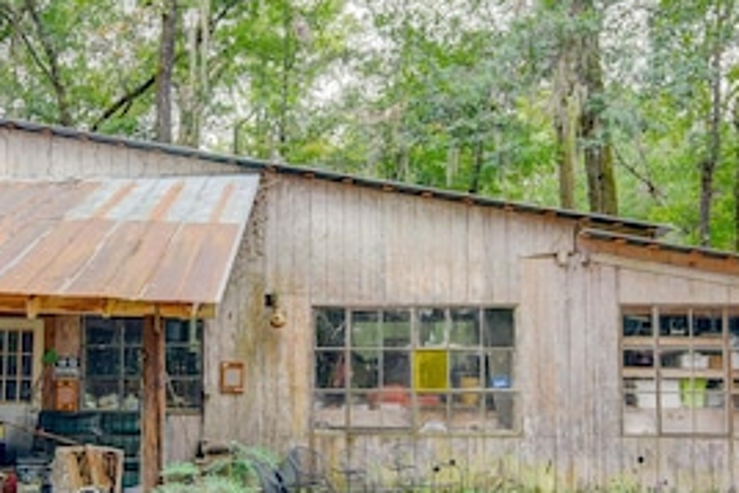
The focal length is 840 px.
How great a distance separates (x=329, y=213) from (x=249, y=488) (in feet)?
13.1

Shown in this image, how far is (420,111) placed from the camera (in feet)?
53.8

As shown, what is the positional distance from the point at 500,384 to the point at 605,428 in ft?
4.11

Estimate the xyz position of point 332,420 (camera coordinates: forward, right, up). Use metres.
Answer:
(9.83, -0.48, -2.07)

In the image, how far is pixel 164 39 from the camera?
16410 millimetres

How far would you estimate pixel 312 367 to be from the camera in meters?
9.88

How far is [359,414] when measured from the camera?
987cm

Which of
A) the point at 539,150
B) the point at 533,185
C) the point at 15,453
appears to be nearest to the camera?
the point at 15,453

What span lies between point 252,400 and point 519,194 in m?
14.6

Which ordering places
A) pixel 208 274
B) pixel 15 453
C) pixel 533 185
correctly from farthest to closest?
pixel 533 185 → pixel 15 453 → pixel 208 274

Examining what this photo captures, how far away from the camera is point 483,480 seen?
9770 mm

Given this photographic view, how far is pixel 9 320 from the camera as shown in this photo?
9.53m

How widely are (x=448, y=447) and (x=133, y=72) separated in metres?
12.6

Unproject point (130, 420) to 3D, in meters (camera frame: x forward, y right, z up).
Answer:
(9.40, -2.80, -2.03)

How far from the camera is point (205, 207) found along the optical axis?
8.99 meters

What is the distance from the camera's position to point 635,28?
14.6 meters

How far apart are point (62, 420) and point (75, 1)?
457 inches

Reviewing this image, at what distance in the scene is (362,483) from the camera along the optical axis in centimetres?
963

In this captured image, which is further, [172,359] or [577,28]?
[577,28]

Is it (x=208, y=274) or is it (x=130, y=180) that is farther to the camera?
(x=130, y=180)

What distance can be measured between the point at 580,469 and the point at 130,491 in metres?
5.22

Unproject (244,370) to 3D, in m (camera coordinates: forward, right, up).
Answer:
(9.75, -1.52, -1.48)

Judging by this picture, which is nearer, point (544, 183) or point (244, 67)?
point (244, 67)
